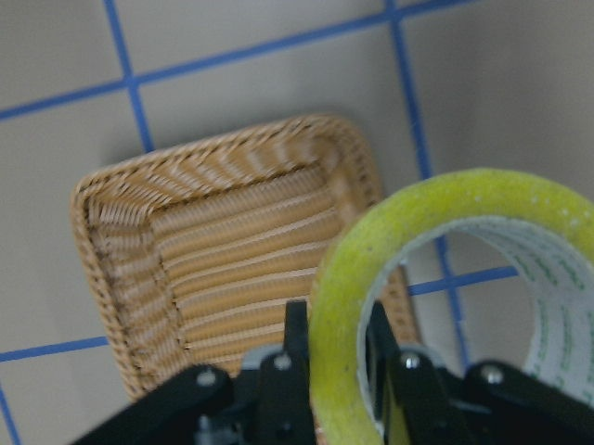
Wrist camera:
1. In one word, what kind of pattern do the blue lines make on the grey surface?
Grid
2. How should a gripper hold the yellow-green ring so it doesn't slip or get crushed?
Firmly but gently, by its wall.
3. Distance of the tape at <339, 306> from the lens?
0.134 m or so.
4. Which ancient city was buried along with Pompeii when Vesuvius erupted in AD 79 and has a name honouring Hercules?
It was Herculaneum.
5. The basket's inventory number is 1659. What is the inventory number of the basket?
The basket's inventory number is 1659.
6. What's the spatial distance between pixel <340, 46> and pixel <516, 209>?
Best guess: 0.281 m.
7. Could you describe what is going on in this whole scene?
A yellow-green ring that looks like a roll of tape is close to the camera, at the dark gripper parts along the bottom edge. Behind it, an empty tan woven basket rests on a pale grey surface crossed by blue lines.
